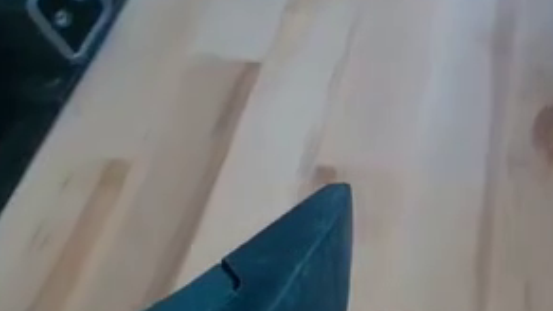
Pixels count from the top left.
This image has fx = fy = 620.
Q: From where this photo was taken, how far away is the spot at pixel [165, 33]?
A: 36.8 cm
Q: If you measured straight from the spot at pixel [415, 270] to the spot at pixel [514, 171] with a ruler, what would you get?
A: 6.7 cm
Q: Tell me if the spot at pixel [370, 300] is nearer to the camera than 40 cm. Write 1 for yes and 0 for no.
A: 1
